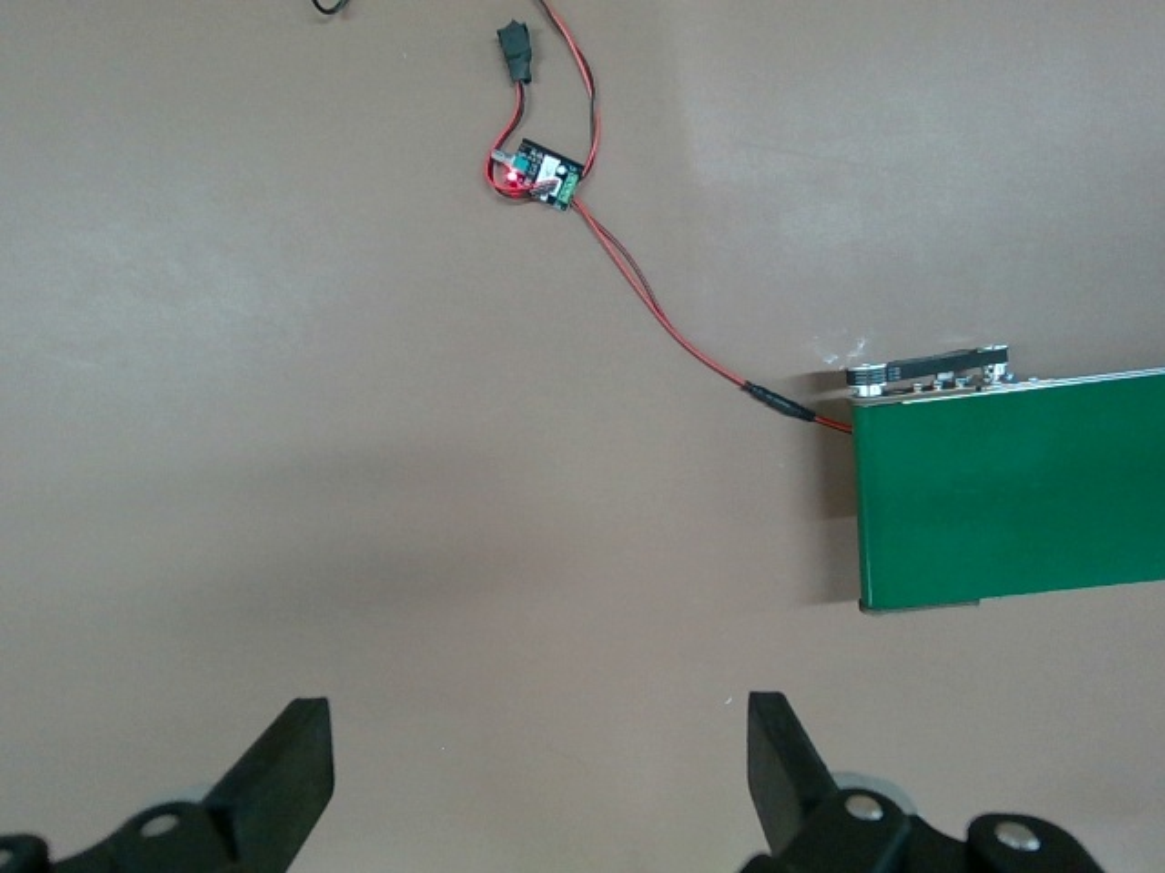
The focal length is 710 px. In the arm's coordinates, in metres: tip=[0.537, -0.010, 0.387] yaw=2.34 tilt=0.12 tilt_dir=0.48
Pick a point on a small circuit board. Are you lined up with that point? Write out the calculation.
Small circuit board: at (543, 173)
Where the gripper would land: (592, 422)
Error right in the image ≈ -0.033 m
Error up in the image ≈ 0.185 m
Image right, in the arm's axes = (cos(yaw), sin(yaw)) = (cos(2.34), sin(2.34)) = (-0.696, 0.718)
Image up, in the arm's axes = (-sin(yaw), cos(yaw)) = (-0.718, -0.696)
Move = error right × image right + error up × image up = -0.033 × (-0.696, 0.718) + 0.185 × (-0.718, -0.696) = (-0.110, -0.152) m
New position = tip + move = (0.537, -0.010) + (-0.110, -0.152) = (0.427, -0.162) m
Distance to move = √((-0.110)² + (-0.152)²) = 0.188 m
Lined up (within 0.02 m)? 0.188 ≥ 0.02, so no
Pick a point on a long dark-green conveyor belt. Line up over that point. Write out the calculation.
Long dark-green conveyor belt: at (1020, 491)
Where the gripper would land: (592, 422)
Error right in the image ≈ 0.297 m
Error up in the image ≈ -0.038 m
Image right, in the arm's axes = (cos(yaw), sin(yaw)) = (cos(2.34), sin(2.34)) = (-0.696, 0.718)
Image up, in the arm's axes = (-sin(yaw), cos(yaw)) = (-0.718, -0.696)
Move = error right × image right + error up × image up = 0.297 × (-0.696, 0.718) + (-0.038) × (-0.718, -0.696) = (-0.179, 0.240) m
New position = tip + move = (0.537, -0.010) + (-0.179, 0.240) = (0.358, 0.230) m
Distance to move = √((-0.179)² + 0.240²) = 0.299 m
Already lined up (within 0.02 m)? 0.299 ≥ 0.02, so no
